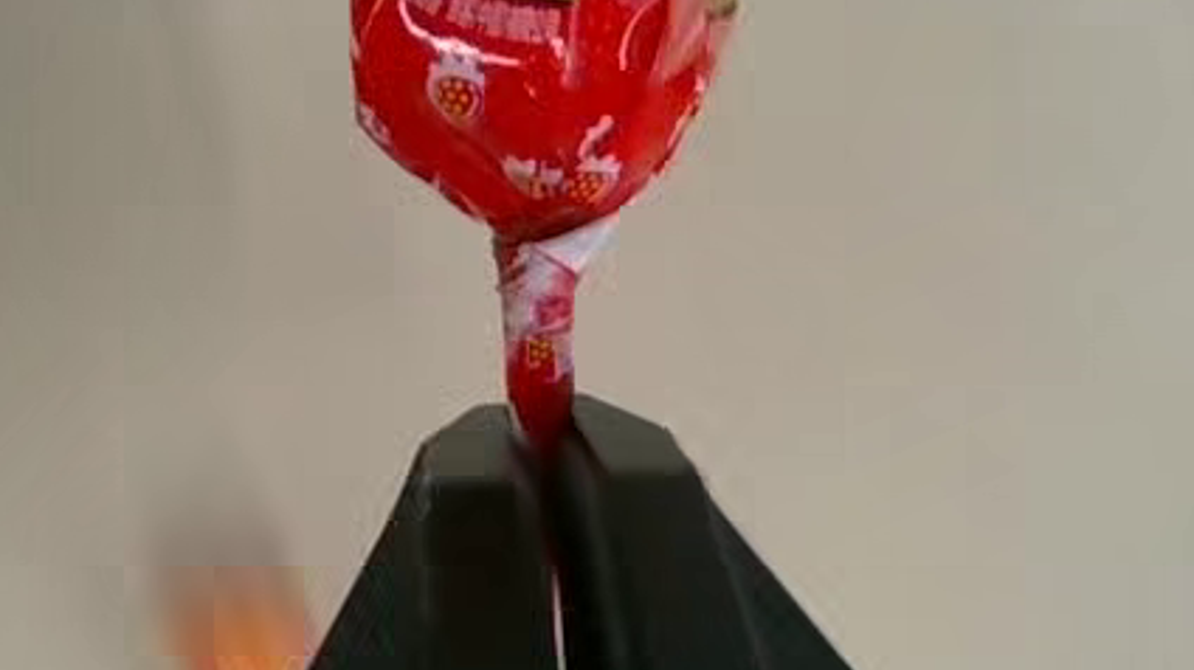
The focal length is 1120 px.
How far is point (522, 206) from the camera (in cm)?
8.5
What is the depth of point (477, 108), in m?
0.08
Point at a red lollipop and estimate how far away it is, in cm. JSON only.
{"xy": [536, 18], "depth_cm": 7.9}
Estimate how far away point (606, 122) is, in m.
0.08
